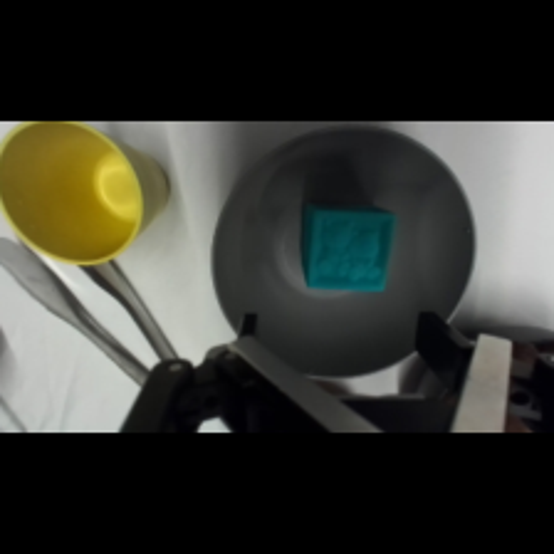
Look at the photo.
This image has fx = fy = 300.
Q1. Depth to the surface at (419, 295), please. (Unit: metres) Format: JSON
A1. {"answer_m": 0.233}

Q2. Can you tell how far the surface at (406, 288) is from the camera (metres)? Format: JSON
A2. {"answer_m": 0.240}

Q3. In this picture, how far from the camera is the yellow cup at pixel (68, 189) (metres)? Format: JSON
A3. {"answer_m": 0.208}

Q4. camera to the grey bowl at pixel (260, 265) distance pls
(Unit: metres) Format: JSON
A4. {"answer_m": 0.239}

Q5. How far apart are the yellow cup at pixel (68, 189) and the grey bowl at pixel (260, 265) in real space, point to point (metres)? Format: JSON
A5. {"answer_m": 0.146}

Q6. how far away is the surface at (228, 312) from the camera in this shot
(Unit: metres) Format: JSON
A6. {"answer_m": 0.208}

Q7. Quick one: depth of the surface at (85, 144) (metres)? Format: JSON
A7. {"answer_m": 0.194}

